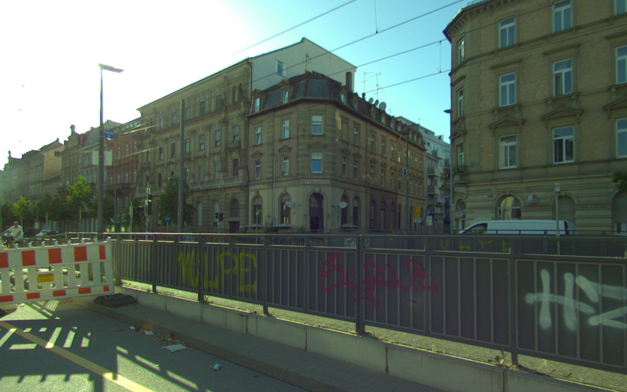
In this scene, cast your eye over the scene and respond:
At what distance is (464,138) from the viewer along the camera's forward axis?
94.1 ft

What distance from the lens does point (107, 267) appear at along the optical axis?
712 centimetres

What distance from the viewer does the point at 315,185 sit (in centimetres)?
3803

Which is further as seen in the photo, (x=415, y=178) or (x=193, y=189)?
(x=415, y=178)

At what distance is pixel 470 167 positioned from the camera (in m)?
28.0

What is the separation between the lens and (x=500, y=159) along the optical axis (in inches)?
1066

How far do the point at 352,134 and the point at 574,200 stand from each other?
22412mm

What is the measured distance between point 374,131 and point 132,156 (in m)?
37.5

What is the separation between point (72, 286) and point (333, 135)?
32.0 m

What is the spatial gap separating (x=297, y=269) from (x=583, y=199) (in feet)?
79.8

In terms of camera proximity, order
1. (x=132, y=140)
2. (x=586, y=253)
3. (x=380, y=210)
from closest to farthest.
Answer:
(x=586, y=253)
(x=380, y=210)
(x=132, y=140)

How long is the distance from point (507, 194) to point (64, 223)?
7091 centimetres

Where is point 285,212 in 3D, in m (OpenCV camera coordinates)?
(-3.17, 1.87, 46.74)

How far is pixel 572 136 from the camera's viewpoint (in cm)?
2451

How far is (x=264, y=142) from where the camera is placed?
4202 cm

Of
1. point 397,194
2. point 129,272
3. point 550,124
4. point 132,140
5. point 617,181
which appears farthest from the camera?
point 132,140

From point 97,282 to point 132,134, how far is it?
60175mm

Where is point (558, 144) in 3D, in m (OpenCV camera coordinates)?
(14.42, -2.94, 25.48)

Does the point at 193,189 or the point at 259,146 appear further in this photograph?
the point at 193,189

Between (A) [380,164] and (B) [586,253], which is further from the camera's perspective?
(A) [380,164]

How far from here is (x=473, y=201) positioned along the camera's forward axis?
27627mm

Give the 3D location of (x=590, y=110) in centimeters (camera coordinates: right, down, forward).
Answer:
(1520, -453, 2394)

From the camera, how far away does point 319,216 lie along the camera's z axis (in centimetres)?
3979
